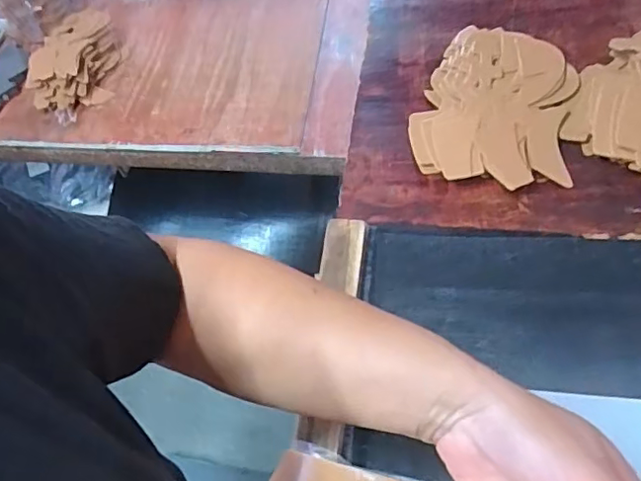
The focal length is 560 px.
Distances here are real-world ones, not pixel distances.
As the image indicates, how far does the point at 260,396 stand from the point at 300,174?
0.574 m

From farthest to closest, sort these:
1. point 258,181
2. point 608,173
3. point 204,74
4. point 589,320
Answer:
point 204,74 > point 258,181 > point 608,173 > point 589,320

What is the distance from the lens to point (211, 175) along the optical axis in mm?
903

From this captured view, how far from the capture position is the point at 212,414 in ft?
1.312

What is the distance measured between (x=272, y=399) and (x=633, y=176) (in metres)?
0.380

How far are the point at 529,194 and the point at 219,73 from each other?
2.111ft

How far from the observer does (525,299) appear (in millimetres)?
458

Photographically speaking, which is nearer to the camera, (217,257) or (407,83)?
(217,257)

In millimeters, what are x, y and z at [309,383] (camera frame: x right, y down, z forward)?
(-7, 80, 319)

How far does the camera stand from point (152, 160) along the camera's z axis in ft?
2.911

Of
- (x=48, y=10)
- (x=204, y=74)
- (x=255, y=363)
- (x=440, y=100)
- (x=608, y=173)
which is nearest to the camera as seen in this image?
(x=255, y=363)

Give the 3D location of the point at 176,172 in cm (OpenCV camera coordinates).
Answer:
(-24.0, -11.3, 90.1)

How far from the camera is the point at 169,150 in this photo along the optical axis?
890 millimetres

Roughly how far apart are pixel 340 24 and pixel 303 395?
834 mm

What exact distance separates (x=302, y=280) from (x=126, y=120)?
2.478ft

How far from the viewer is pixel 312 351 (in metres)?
0.316

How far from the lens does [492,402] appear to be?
0.288 meters

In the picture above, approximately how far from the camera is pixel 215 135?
92.8 cm

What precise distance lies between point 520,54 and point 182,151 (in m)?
0.522

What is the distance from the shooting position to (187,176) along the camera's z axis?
905mm

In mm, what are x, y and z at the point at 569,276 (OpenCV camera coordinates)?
(193, 27, 466)

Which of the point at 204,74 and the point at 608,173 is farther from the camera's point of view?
the point at 204,74

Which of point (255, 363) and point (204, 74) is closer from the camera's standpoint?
point (255, 363)
